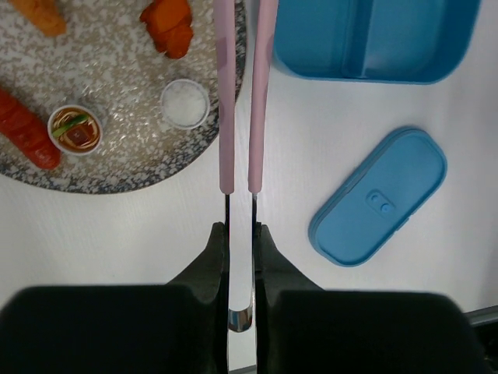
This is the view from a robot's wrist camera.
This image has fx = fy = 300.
Operator: Please work out how wide the small cup at 64,148 is. A rough figure will do.
Robot: Just about 44 mm.
Operator: Depth to the plate at 104,66, please. A rough figure will do.
Robot: 260 mm, roughly.
Operator: What is the distance between the camera and the small cup at 64,148? A rough figure will do.
Robot: I'd say 257 mm.
Operator: How much is the distance from the plate at 104,66 to the small cup at 64,148? A rough figure will do.
Robot: Best guess: 78 mm.
